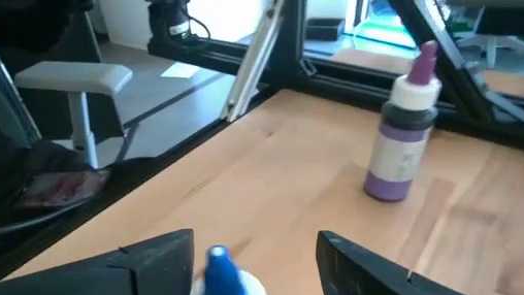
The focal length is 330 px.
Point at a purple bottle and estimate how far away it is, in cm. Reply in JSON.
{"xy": [399, 139], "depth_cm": 23.7}
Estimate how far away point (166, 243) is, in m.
0.090
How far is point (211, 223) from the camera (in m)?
0.268
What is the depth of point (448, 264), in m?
0.222
